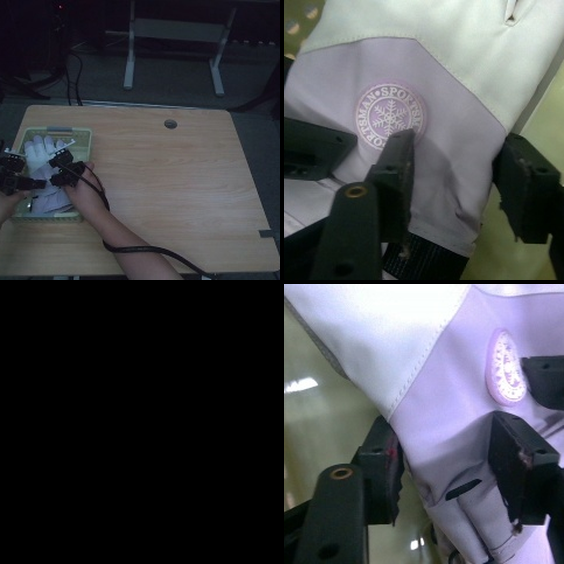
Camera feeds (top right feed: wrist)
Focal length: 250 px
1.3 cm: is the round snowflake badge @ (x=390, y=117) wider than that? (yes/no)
yes
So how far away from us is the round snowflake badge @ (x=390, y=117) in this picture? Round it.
The round snowflake badge @ (x=390, y=117) sits about 4 in away.
